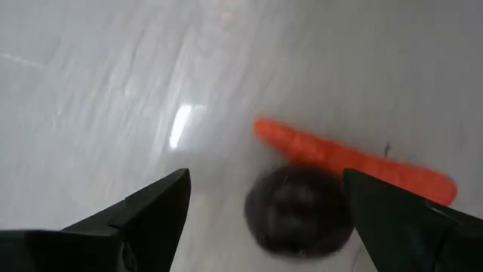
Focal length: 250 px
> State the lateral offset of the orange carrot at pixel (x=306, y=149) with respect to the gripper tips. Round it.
Right: 4 centimetres
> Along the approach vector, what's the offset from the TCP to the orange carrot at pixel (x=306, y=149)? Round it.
~8 centimetres
